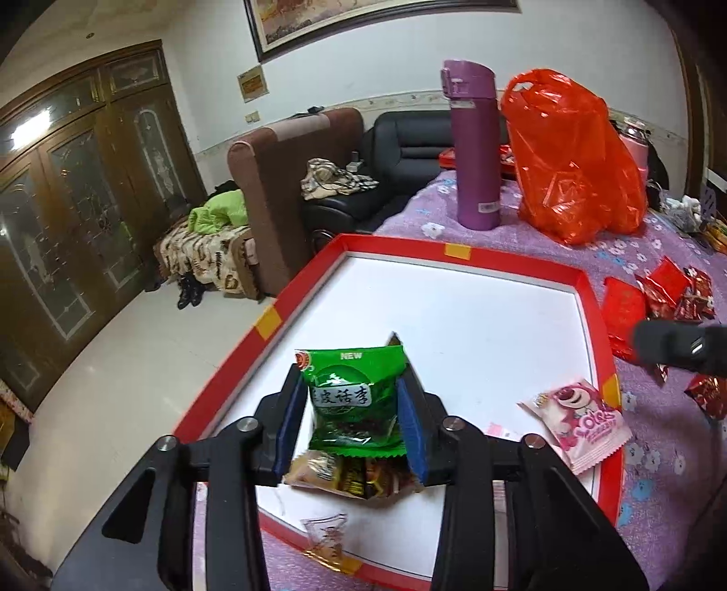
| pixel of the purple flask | (475, 145) |
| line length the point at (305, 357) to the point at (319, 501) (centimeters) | 9 |
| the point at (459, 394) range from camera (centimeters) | 16 |
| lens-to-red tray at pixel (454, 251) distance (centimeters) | 25 |
